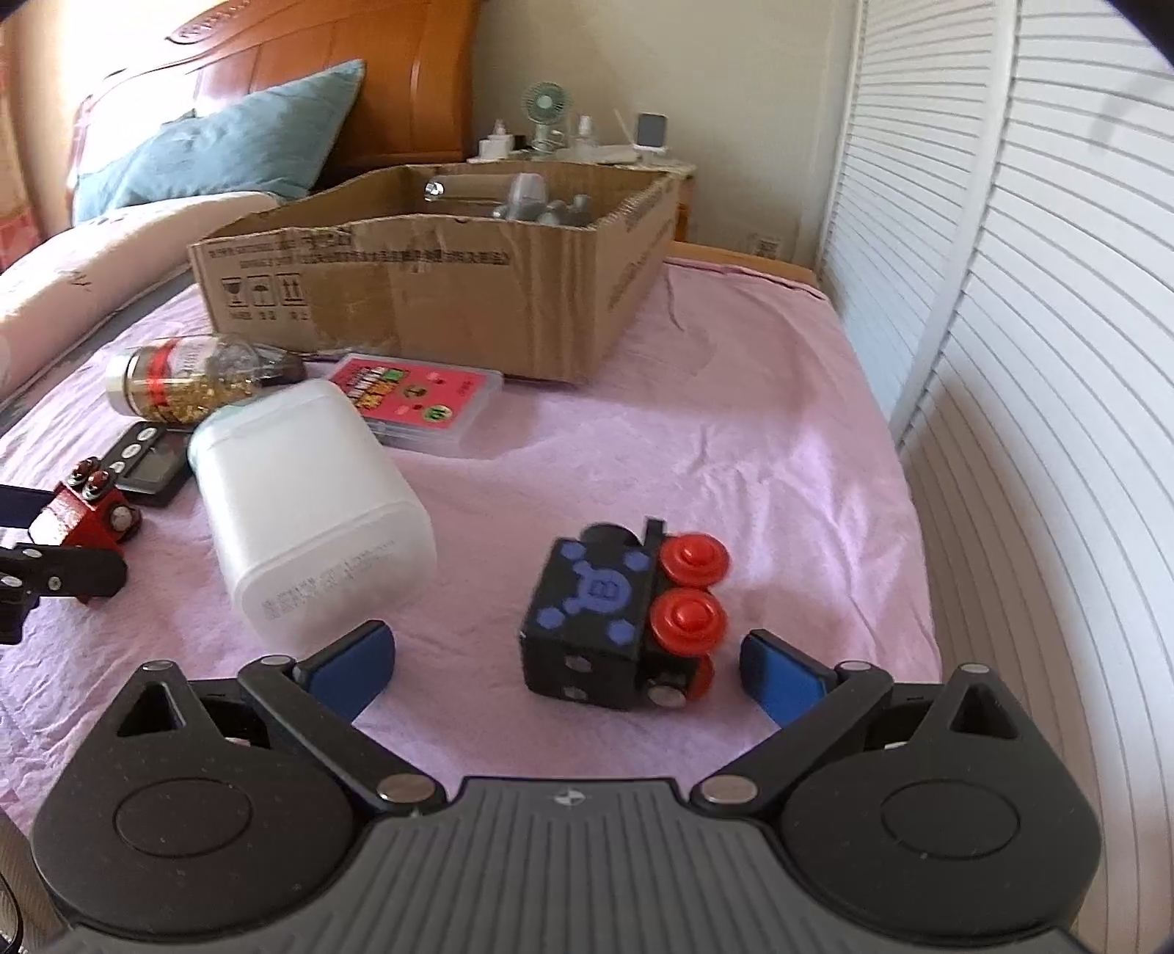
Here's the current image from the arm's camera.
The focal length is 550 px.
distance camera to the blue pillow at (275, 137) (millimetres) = 822
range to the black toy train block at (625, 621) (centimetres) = 12.9
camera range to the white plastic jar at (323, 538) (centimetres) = 13.1
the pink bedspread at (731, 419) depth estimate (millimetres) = 239
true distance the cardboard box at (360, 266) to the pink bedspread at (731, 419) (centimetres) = 18.8
